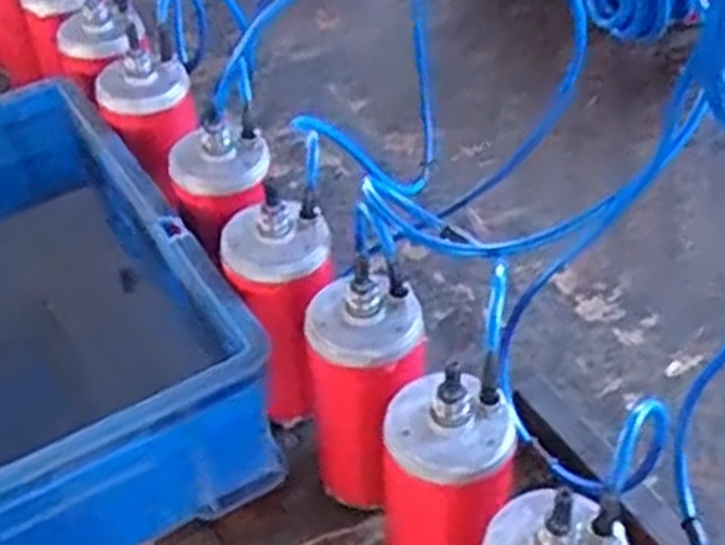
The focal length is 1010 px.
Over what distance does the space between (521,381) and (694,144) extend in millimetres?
355

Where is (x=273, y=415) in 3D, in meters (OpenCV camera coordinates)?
(-0.067, 0.109, 0.765)

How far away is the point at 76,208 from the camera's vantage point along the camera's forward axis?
0.949 metres

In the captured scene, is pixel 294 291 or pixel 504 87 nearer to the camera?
pixel 294 291

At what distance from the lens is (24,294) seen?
99.2cm

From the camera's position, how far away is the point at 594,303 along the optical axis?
868 mm

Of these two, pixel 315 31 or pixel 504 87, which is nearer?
pixel 504 87

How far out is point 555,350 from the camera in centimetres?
84.9

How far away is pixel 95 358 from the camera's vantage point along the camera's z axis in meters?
1.099

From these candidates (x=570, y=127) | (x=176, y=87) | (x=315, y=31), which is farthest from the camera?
(x=315, y=31)

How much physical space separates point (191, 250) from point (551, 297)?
332 millimetres

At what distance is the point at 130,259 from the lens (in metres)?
1.034

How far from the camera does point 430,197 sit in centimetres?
95.6

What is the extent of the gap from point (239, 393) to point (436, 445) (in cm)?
15.1

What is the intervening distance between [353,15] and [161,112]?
443 millimetres

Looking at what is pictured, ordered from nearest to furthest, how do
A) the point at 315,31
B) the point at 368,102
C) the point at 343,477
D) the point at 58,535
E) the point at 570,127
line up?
the point at 58,535 < the point at 343,477 < the point at 570,127 < the point at 368,102 < the point at 315,31

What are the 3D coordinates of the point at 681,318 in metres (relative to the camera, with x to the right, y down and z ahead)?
(0.272, 0.039, 0.851)

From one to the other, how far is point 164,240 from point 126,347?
0.416m

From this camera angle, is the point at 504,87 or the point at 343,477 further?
the point at 504,87

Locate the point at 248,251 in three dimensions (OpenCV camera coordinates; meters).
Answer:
(-0.079, -0.014, 0.701)

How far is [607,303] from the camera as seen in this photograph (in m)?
0.866

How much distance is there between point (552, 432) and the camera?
778 mm

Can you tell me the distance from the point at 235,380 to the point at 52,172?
14.46 inches
